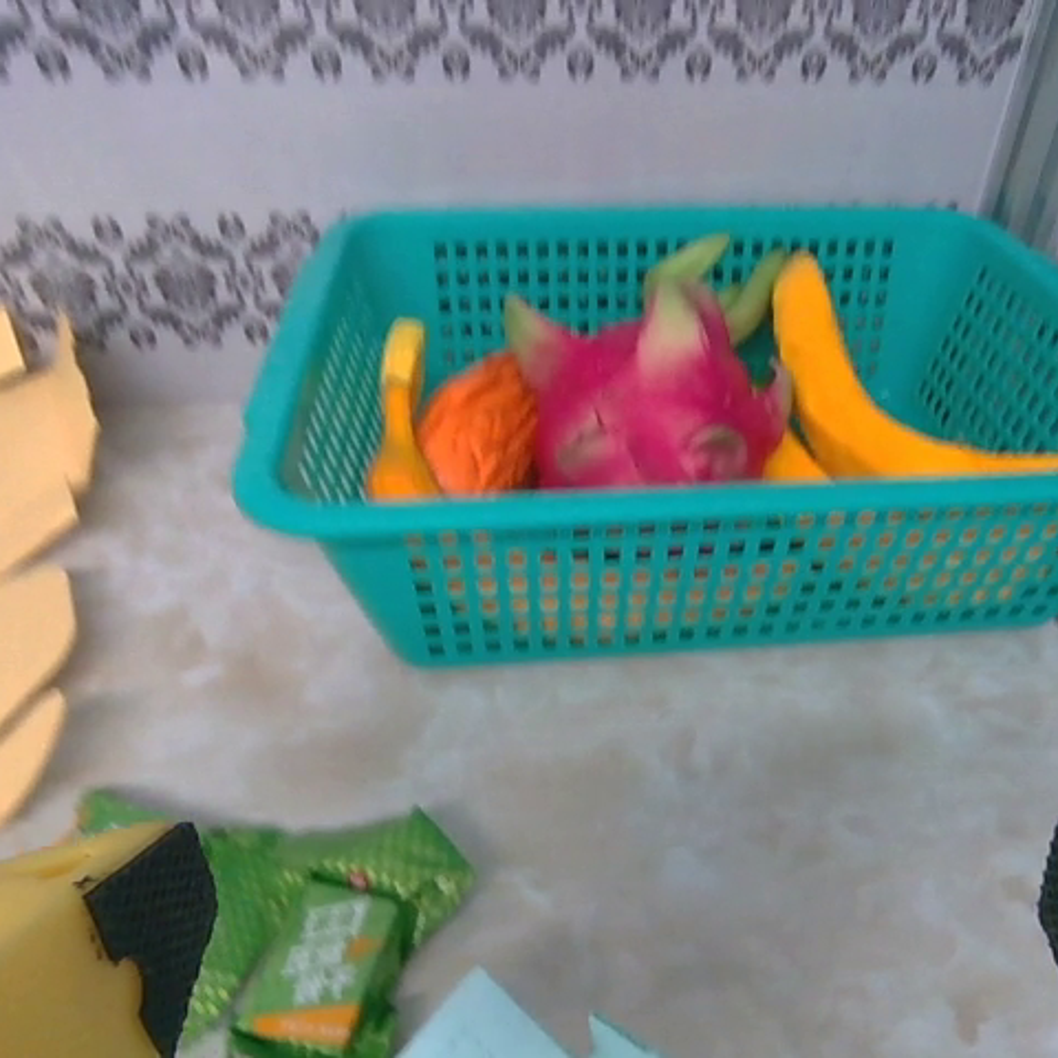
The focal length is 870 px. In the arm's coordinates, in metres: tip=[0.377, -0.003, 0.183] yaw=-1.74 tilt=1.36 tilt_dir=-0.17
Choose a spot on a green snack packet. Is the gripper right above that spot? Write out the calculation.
Green snack packet: pixel (318, 992)
Spot straight below the gripper: below the image
Error right in the image ≈ -0.079 m
Error up in the image ≈ 0.055 m
Image right, in the arm's axes = (cos(yaw), sin(yaw)) = (cos(-1.74), sin(-1.74)) = (-0.168, -0.986)
Image up, in the arm's axes = (-sin(yaw), cos(yaw)) = (0.986, -0.168)
Move = error right × image right + error up × image up = -0.079 × (-0.168, -0.986) + 0.055 × (0.986, -0.168) = (0.068, 0.069) m
Goal = tip + move = (0.377, -0.003) + (0.068, 0.069) = (0.445, 0.066) m
Length of the move = √(0.068² + 0.069²) = 0.097 m
Lined up (within 0.02 m)? 0.097 ≥ 0.02, so no
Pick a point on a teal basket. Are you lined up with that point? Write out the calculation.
Teal basket: pixel (979, 342)
Spot straight below the gripper: below the image
Error right in the image ≈ 0.185 m
Error up in the image ≈ 0.361 m
Image right, in the arm's axes = (cos(yaw), sin(yaw)) = (cos(-1.74), sin(-1.74)) = (-0.168, -0.986)
Image up, in the arm's axes = (-sin(yaw), cos(yaw)) = (0.986, -0.168)
Move = error right × image right + error up × image up = 0.185 × (-0.168, -0.986) + 0.361 × (0.986, -0.168) = (0.325, -0.243) m
Goal = tip + move = (0.377, -0.003) + (0.325, -0.243) = (0.702, -0.246) m
Length of the move = √(0.325² + (-0.243)²) = 0.406 m
Lined up (within 0.02 m)? 0.406 ≥ 0.02, so no
